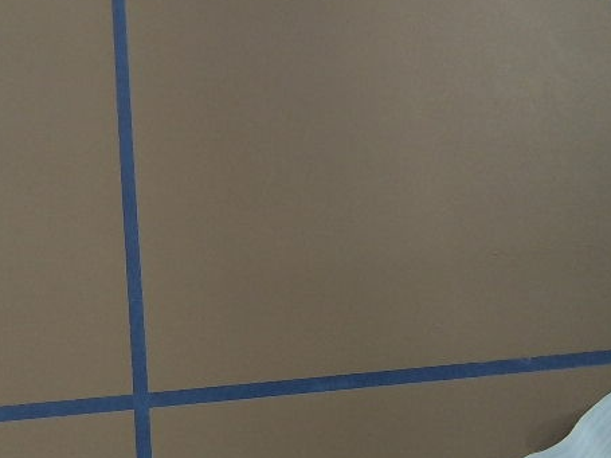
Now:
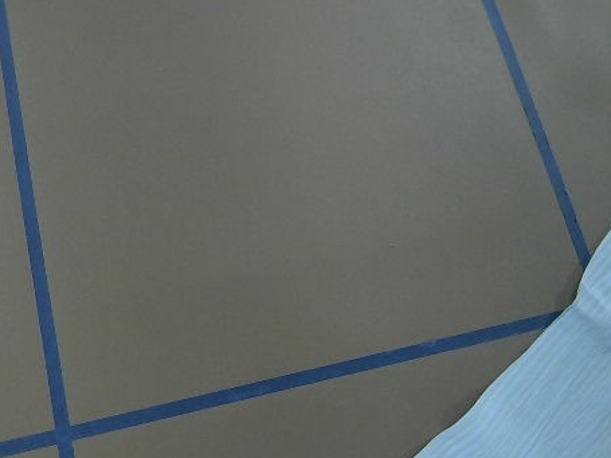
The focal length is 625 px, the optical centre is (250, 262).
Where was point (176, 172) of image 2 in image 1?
[282, 149]
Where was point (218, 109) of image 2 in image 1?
[331, 89]
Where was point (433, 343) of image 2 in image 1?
[529, 359]
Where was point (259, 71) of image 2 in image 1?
[378, 56]
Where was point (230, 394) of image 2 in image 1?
[314, 383]
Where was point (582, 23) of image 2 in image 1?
out of view
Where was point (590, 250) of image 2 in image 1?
out of view
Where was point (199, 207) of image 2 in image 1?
[302, 188]
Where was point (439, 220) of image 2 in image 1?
[549, 234]
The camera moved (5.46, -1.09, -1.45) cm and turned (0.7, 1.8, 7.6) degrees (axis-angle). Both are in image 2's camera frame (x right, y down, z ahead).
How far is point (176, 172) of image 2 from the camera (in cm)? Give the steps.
Same point in image 1: (282, 149)
Lens distortion: small
With the camera's turn undone = (282, 149) rotated by (-0.7, -1.8, -7.6) degrees = (248, 155)
Disparity in x = 248 - 176 = 72 px
Pixels from centre = 248 - 250 = -2 px
Depth = (focal length · move right - pixels from centre · move ahead) / disparity = (625 · 5.46 - (-2) · (-1.45)) / 72 = (3412.5 - 2.9) / 72 = 3409.6 / 72 = 47.4 cm
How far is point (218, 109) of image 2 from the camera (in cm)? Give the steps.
Same point in image 1: (331, 89)
Lens distortion: small
With the camera's turn undone = (331, 89) rotated by (-0.7, -1.8, -7.6) degrees = (288, 90)
Disparity in x = 288 - 218 = 70 px
Pixels from centre = 288 - 250 = 38 px
Depth = (focal length · move right - pixels from centre · move ahead) / disparity = (625 · 5.46 - 38 · (-1.45)) / 70 = (3412.5 - (-55.1)) / 70 = 3467.6 / 70 = 49.5 cm
